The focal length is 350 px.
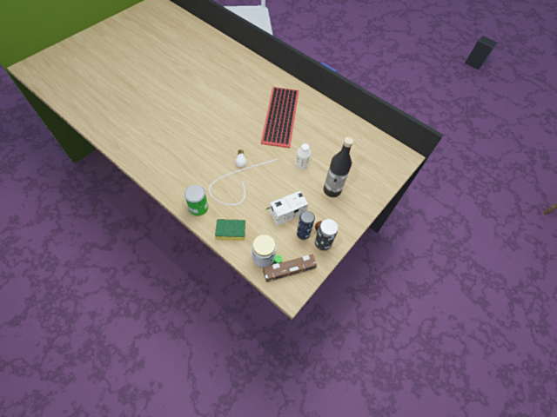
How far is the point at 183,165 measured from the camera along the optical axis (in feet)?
4.778

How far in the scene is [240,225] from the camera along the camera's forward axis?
129.1 cm

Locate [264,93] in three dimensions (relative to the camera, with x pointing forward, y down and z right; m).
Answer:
(1.694, -0.554, -0.069)

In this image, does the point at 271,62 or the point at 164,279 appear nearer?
the point at 271,62

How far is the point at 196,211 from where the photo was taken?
1.307m

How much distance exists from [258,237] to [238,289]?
33.93 inches

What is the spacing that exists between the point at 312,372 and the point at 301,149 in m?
1.122

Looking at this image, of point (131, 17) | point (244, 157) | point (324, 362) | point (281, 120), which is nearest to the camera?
point (244, 157)

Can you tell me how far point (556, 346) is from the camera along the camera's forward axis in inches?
74.67

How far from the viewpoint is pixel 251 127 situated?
5.188ft

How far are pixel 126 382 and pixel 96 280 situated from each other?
22.69 inches

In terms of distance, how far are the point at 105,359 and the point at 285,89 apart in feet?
5.219

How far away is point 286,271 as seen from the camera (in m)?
1.211

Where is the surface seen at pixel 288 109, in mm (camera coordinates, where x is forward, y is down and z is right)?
(1624, -455, 46)

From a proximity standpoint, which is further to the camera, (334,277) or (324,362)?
(334,277)

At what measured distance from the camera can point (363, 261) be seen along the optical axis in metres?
2.083

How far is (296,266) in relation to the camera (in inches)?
48.13
